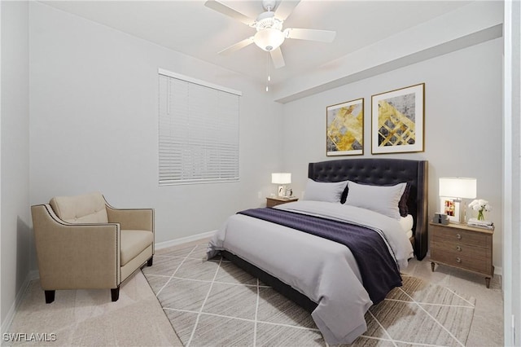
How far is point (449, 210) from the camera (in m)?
2.629
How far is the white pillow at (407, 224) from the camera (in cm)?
278.3
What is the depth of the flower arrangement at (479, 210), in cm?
239.3
